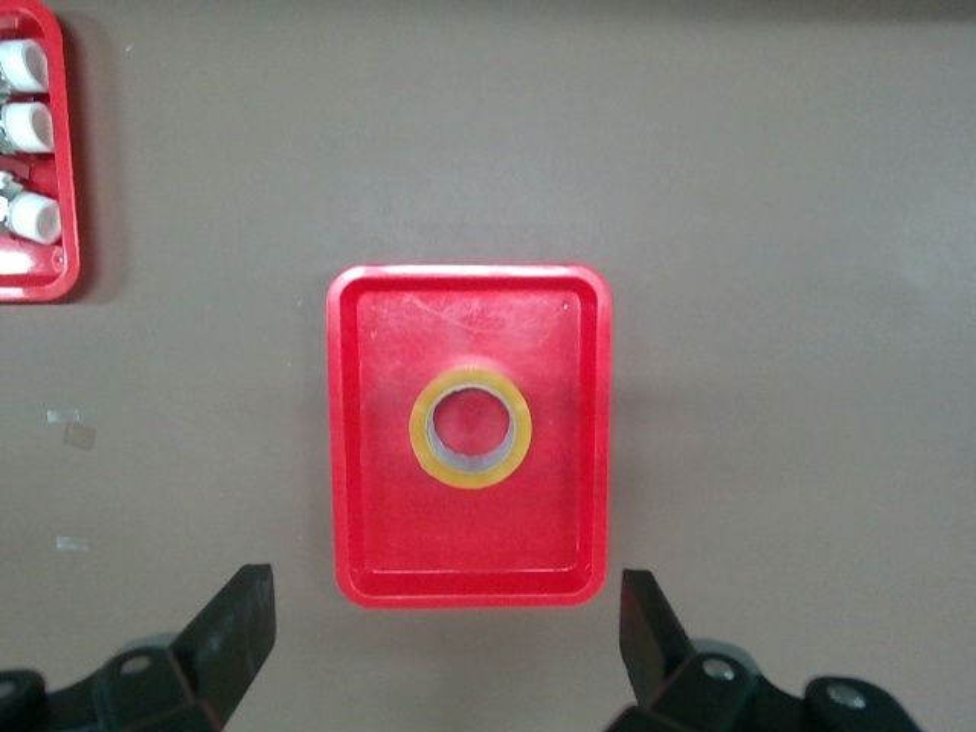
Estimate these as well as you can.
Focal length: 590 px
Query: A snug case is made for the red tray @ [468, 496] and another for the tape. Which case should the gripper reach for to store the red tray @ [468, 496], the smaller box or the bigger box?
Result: the bigger box
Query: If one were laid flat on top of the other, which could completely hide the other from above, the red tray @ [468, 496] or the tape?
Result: the red tray
